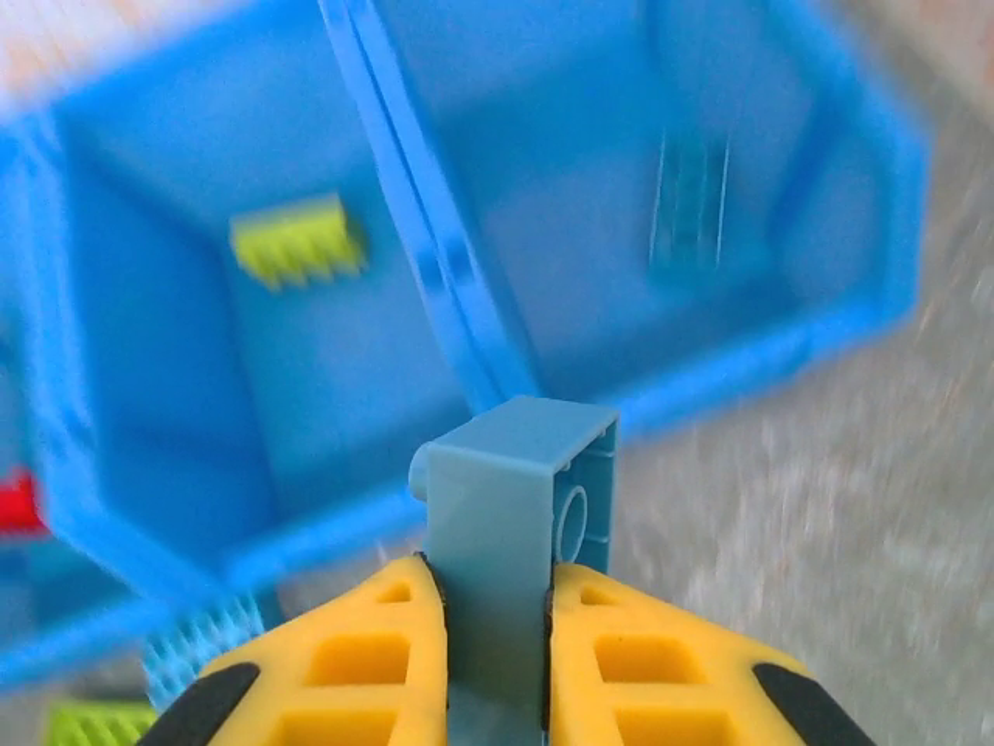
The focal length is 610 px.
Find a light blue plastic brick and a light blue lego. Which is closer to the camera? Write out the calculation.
Light blue plastic brick: pixel (174, 656), depth: about 28.5 cm
Light blue lego: pixel (516, 482), depth: about 7.8 cm
Comparison: 7.8 < 28.5
Closer to the camera: light blue lego
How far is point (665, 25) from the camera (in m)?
0.31
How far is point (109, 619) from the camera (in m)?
0.26
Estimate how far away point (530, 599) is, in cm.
8.1
